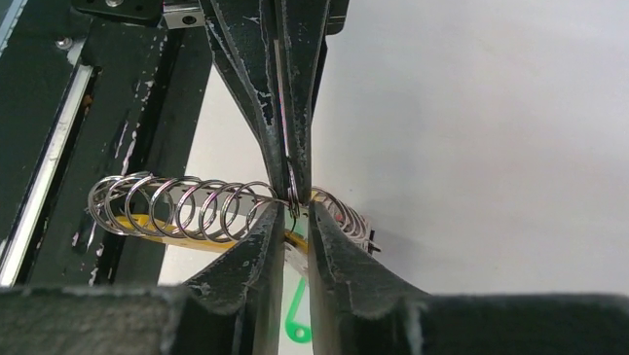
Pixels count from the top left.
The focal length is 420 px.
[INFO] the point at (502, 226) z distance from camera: 31.6 cm
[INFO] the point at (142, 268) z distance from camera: 28.2 cm
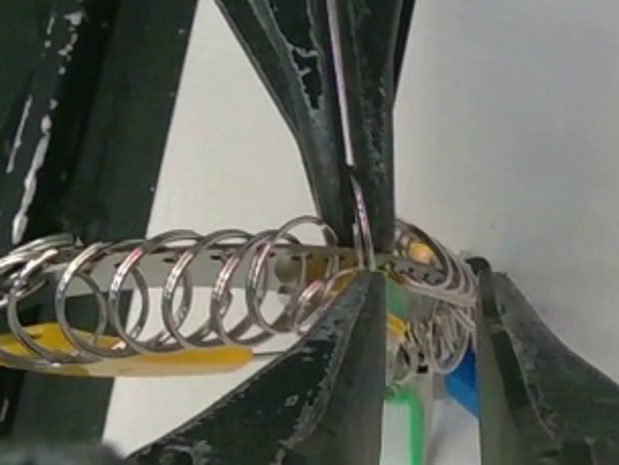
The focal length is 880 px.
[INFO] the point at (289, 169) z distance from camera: 32.4 cm
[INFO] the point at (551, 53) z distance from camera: 33.8 cm
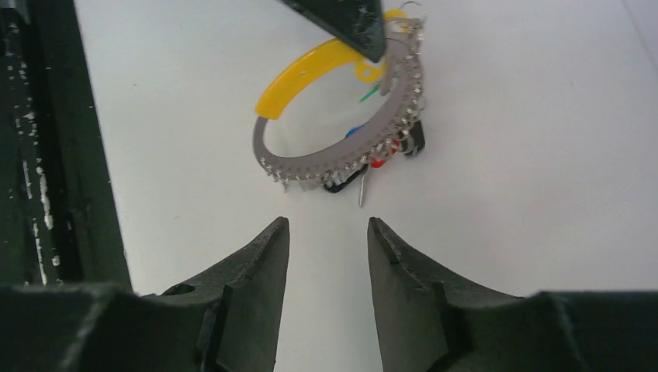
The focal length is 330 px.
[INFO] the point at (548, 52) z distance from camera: 42.7 cm
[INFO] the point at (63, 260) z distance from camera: 23.4 cm
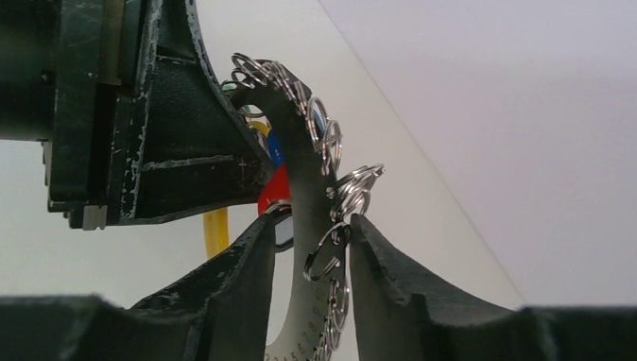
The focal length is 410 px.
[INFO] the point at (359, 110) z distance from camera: 64.6 cm
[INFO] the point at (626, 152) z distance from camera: 55.0 cm
